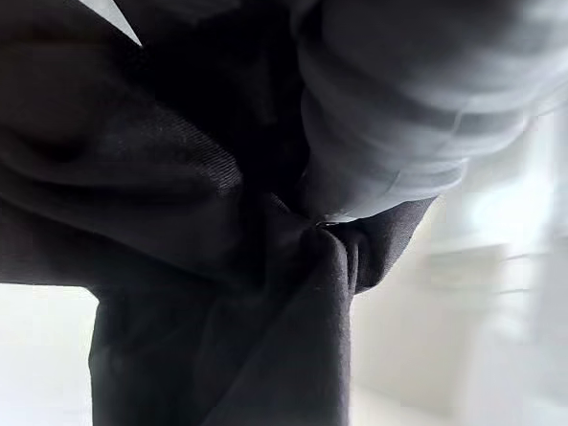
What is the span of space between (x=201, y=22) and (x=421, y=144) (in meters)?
0.067

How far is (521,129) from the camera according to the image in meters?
0.068

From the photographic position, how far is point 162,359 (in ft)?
0.301

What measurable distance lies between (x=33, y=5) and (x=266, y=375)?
0.123 m

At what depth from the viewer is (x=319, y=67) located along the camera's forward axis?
2.48 inches

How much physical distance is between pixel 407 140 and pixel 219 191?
0.047m

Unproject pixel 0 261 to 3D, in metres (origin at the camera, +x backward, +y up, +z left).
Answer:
(-0.081, -0.014, 0.079)

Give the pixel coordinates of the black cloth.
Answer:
(211,266)

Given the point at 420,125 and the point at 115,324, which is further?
the point at 115,324

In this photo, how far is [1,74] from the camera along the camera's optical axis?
7.8 centimetres

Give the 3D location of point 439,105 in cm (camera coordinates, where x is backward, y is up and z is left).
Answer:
(-5.9, 2.2, -3.1)

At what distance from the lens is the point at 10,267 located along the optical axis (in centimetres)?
8.2

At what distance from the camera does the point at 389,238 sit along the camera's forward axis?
9.2 cm

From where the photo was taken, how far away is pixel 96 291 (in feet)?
0.307

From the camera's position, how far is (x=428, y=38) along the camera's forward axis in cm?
5.0

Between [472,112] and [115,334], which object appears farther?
[115,334]

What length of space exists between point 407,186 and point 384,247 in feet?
0.082

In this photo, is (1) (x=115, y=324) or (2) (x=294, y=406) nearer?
(2) (x=294, y=406)
